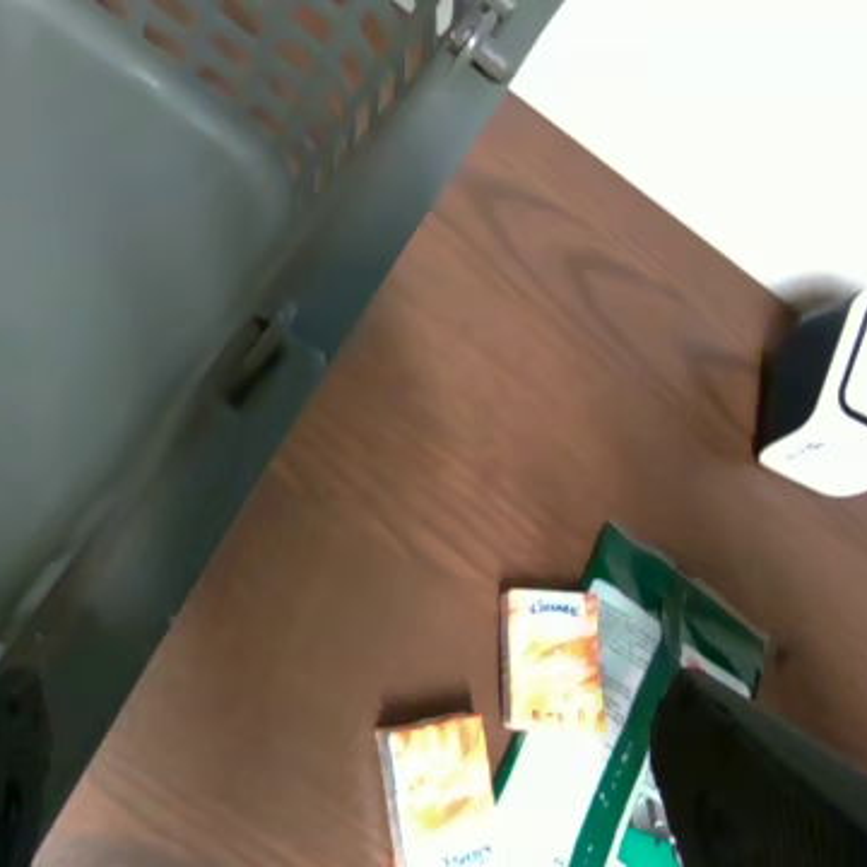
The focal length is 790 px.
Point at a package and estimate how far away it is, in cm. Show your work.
Location: (432, 750)
Endpoints: (388, 801), (489, 788)
Apparent span = sqrt((489 - 388)^2 + (801 - 788)^2) = 102 px
True span: about 5.3 cm
Depth = focal length * true span / apparent span = 790 * 5.3 / 102 = 41.0 cm
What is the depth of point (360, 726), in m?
0.408
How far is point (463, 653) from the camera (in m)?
0.439
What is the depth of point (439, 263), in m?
0.509
